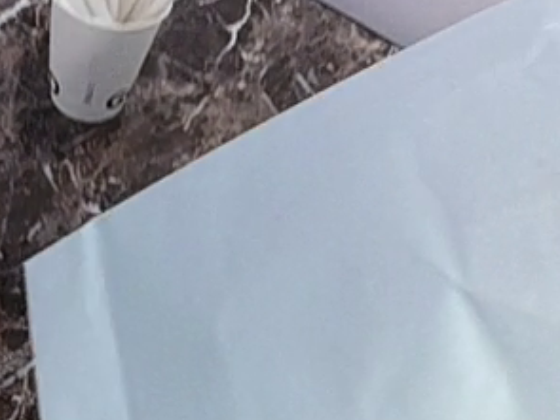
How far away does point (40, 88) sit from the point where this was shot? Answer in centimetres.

49 centimetres

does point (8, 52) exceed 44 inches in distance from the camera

Nope

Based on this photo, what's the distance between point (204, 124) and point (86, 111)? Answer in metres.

0.10 metres

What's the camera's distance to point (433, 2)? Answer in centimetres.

75 centimetres

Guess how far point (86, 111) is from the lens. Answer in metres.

0.48 metres

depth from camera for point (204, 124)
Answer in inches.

21 inches

